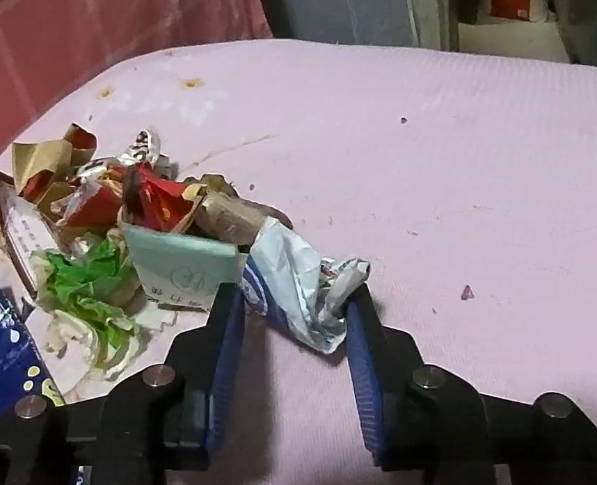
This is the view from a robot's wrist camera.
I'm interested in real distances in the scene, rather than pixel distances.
The direct distance between pixel (x=48, y=376) and pixel (x=595, y=228) works out to 20 centimeters.
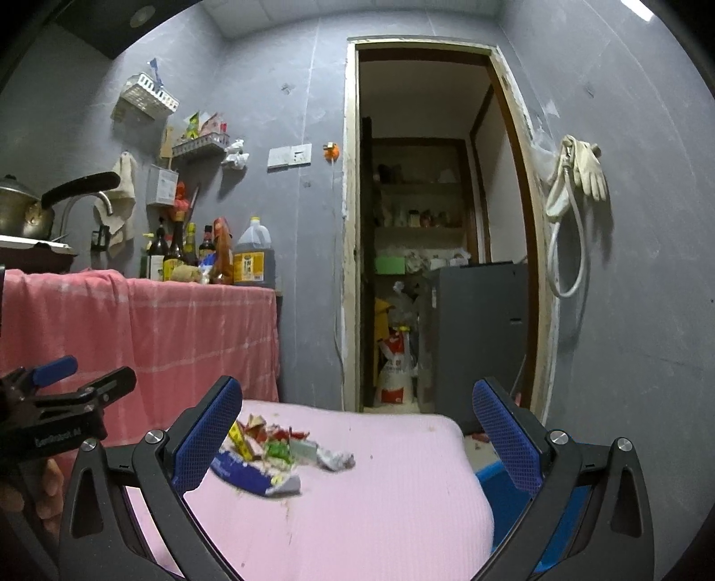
The direct distance between pixel (x=281, y=359) and pixel (x=369, y=157) works out to 153 centimeters.
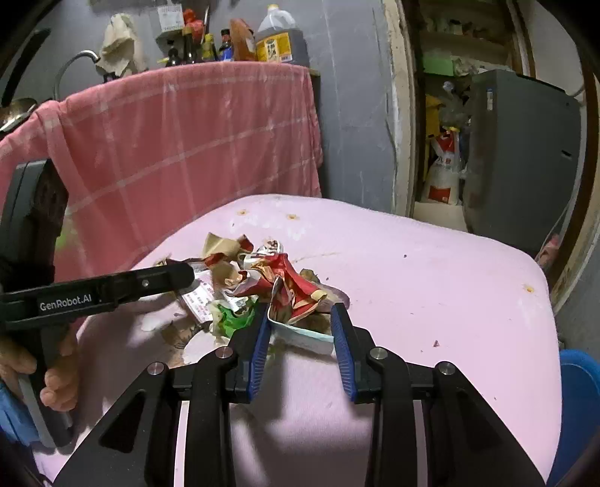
The direct distance between pixel (x=416, y=234) and pixel (x=377, y=307) works out to 11 centimeters.
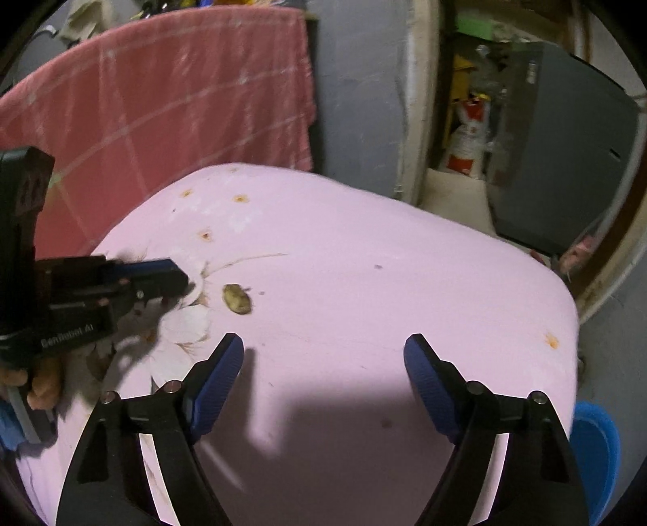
The direct distance between pixel (x=485, y=102) and pixel (x=318, y=402) works out to 154 centimeters.
